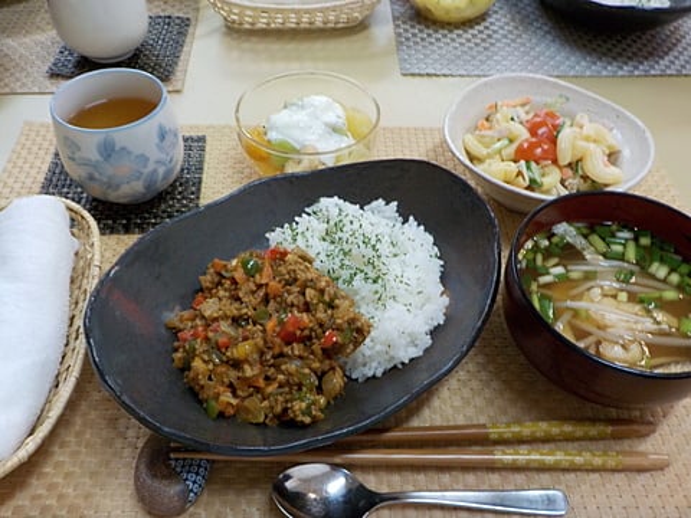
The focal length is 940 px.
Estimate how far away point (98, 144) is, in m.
0.553
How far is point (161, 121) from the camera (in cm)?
56.9
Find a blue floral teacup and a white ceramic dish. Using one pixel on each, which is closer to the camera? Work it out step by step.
Blue floral teacup: pixel (117, 134), depth ≈ 55.2 cm
White ceramic dish: pixel (542, 95), depth ≈ 65.5 cm
Compare the depths: 55.2 < 65.5
Closer to the camera: blue floral teacup
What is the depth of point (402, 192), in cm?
58.3
